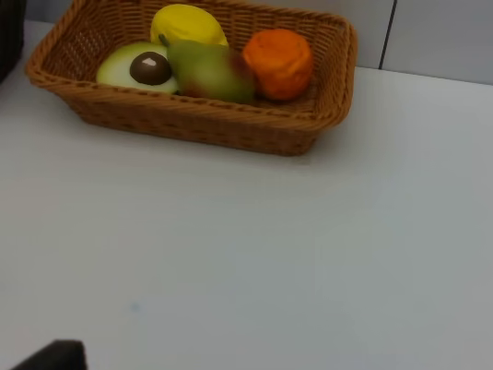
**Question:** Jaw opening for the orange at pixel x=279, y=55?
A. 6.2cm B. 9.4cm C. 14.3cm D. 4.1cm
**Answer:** A

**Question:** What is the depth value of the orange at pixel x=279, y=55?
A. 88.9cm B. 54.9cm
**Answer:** B

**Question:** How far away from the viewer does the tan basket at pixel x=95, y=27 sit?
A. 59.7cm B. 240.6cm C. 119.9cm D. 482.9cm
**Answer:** A

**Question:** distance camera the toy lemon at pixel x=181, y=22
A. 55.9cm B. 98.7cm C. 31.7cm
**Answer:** A

